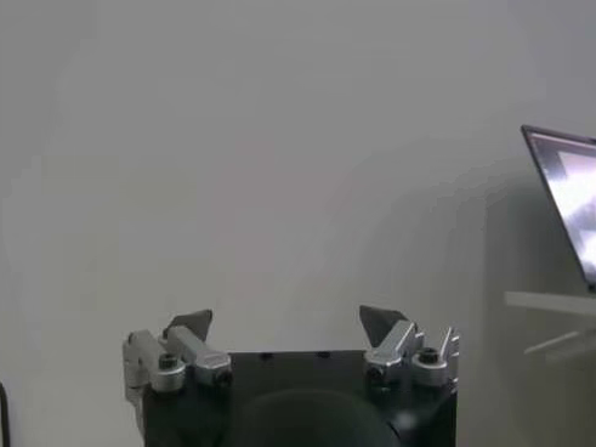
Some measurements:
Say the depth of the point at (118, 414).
18 inches
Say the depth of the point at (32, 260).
18 inches
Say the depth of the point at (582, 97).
28 inches
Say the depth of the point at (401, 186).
24 inches
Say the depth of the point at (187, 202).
20 inches
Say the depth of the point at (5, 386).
17 inches
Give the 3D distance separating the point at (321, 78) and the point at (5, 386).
22 inches
